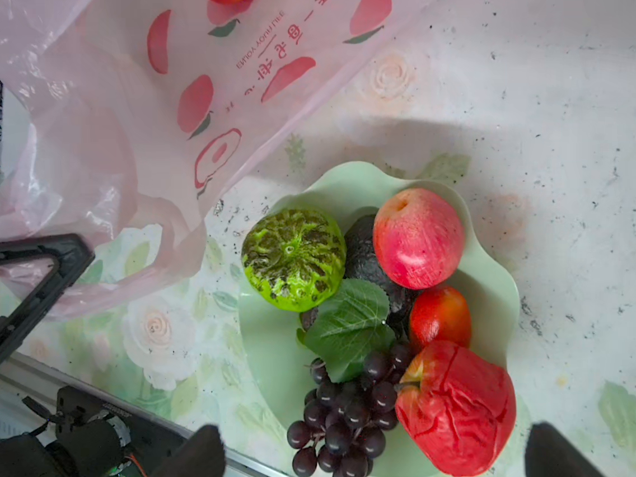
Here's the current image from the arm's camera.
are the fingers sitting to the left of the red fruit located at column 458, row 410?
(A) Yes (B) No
A
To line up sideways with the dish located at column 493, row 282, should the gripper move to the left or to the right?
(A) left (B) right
B
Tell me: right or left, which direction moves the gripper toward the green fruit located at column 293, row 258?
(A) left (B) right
A
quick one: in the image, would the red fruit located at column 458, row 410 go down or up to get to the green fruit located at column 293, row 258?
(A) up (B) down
A
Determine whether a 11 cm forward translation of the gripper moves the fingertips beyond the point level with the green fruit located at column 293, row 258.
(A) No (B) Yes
A
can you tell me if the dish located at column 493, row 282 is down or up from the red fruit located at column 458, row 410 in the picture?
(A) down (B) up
B
